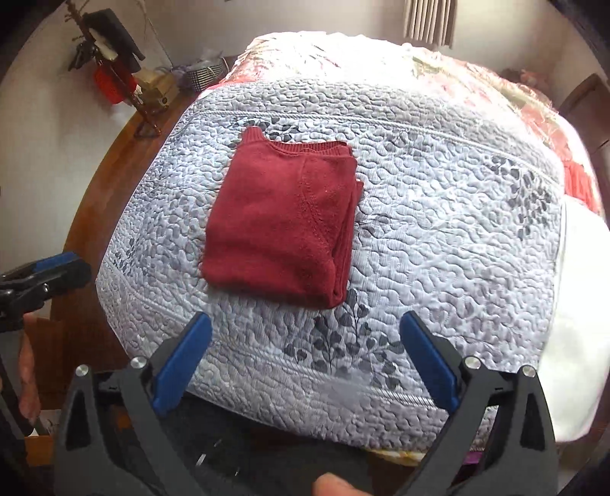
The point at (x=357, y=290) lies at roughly 35 centimeters from the camera.
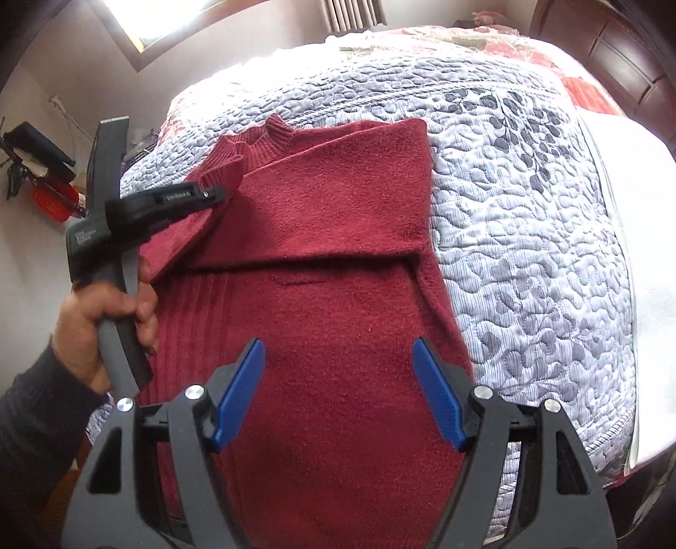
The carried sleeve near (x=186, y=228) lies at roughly 31 centimeters from the camera.
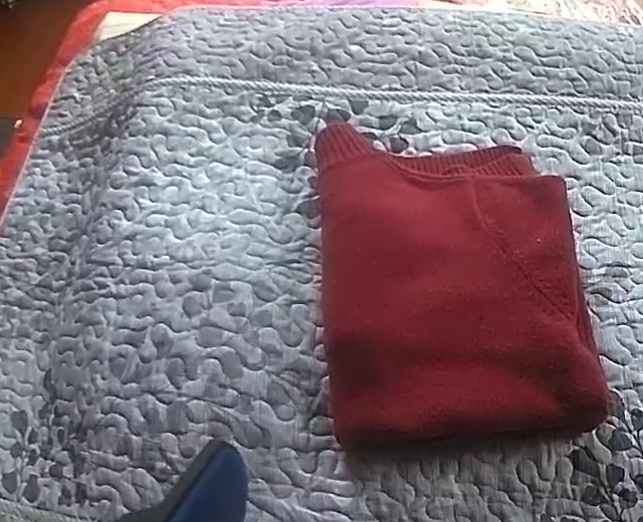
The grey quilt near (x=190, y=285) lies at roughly 56 centimeters from the camera.
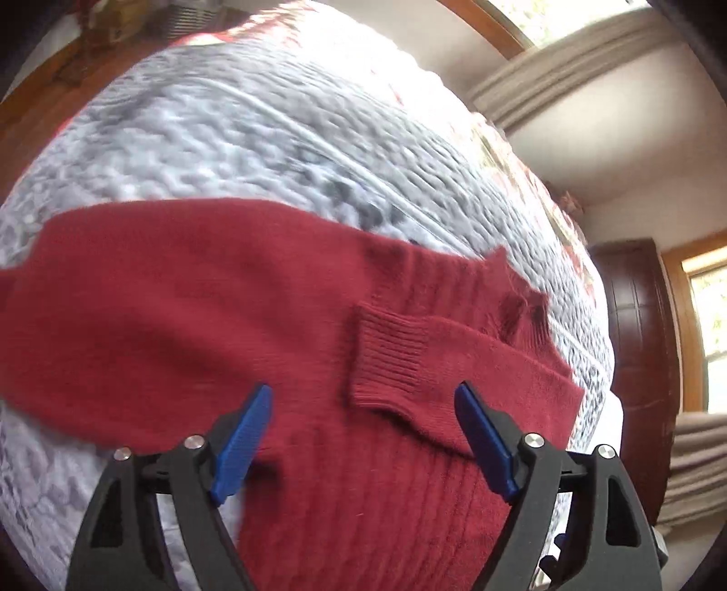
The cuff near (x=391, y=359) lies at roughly 21 centimeters from the camera.
